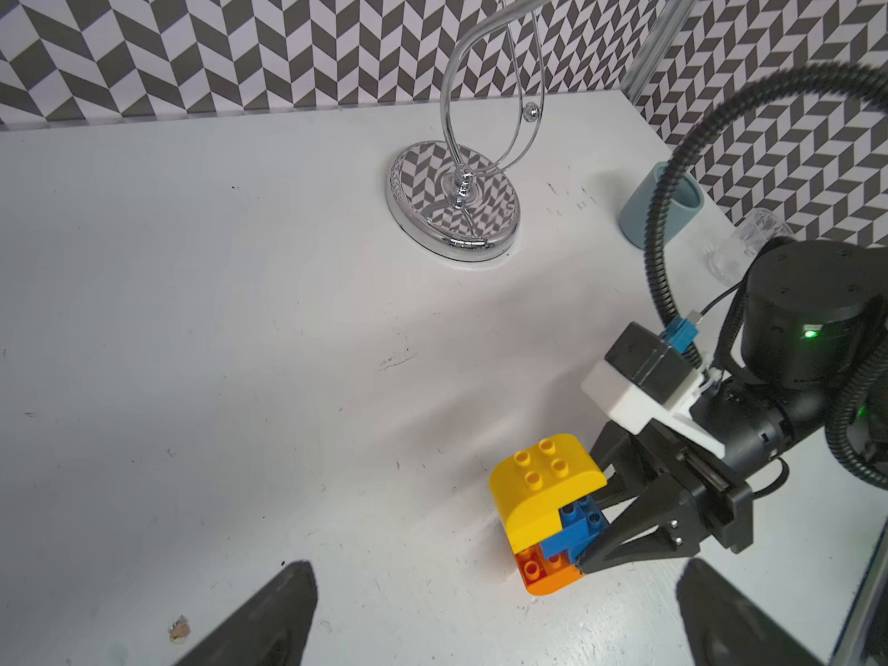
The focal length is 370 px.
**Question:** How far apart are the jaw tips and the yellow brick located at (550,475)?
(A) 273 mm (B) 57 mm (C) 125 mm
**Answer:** C

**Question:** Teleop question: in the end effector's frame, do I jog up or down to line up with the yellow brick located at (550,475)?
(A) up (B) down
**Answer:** B

